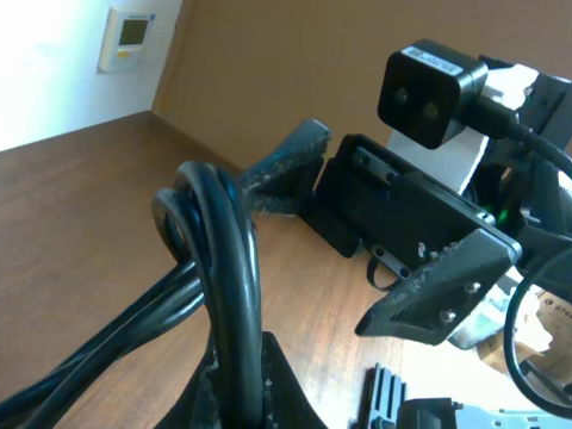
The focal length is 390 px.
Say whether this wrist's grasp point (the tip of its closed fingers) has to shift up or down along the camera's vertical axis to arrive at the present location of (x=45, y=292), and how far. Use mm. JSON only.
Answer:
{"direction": "down", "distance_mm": 70}

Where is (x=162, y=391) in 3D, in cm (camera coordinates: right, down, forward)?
(-15.2, 21.8, 46.3)

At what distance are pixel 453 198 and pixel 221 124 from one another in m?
0.836

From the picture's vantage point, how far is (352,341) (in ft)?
2.300

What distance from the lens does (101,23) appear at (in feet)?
2.258

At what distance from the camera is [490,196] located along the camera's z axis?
0.286 m

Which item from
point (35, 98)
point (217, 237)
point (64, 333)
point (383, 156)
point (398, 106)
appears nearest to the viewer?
point (217, 237)

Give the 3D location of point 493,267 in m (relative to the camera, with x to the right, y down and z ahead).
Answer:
(0.094, 0.024, 0.184)

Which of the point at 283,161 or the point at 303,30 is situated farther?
the point at 303,30

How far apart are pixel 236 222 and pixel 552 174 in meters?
0.262

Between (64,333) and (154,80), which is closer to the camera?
(64,333)

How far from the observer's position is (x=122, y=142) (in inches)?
33.00

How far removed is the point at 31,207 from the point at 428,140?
23.76 inches

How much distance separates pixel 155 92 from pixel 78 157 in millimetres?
342

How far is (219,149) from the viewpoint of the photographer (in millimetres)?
1010

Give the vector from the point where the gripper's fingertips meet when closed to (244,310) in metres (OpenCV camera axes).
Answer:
(0.003, -0.019, -0.033)

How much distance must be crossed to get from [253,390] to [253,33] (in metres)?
0.929

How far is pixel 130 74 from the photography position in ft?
2.796

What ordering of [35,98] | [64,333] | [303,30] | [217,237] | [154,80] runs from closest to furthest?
[217,237] < [64,333] < [35,98] < [303,30] < [154,80]

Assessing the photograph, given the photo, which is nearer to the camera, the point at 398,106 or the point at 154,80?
the point at 398,106

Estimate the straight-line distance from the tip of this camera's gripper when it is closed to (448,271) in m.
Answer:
0.116

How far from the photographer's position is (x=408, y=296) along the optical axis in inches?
6.69

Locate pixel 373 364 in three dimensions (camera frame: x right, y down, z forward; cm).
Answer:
(15.0, 25.9, 68.2)

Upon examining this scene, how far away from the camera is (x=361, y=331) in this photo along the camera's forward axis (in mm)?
167

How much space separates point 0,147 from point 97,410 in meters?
0.498

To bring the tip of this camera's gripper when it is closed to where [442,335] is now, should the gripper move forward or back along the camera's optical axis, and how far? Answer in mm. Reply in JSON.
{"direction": "forward", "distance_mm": 110}

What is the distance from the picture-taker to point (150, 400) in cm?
44.7
